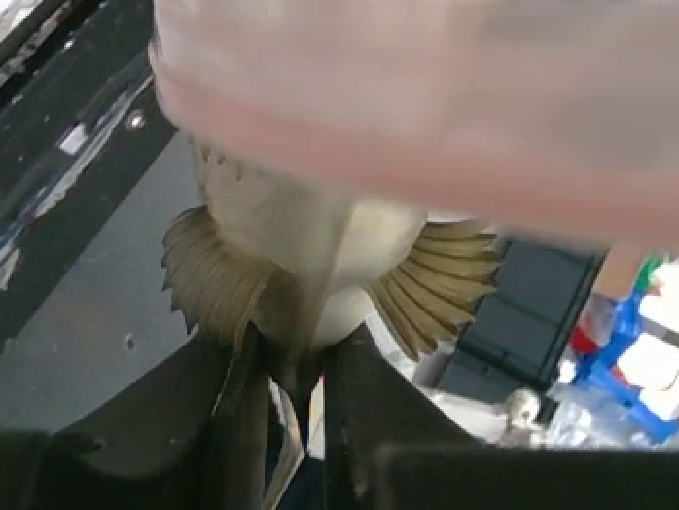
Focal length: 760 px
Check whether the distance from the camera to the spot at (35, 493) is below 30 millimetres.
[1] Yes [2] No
[2] No
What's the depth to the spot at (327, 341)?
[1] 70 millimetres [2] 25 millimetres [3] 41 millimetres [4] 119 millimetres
[4] 119 millimetres
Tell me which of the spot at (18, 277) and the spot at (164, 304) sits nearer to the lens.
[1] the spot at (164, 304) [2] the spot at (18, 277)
[2] the spot at (18, 277)
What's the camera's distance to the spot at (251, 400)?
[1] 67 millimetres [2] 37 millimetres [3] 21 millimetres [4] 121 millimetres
[4] 121 millimetres
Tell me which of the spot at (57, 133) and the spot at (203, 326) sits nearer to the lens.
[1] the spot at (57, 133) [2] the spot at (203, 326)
[2] the spot at (203, 326)
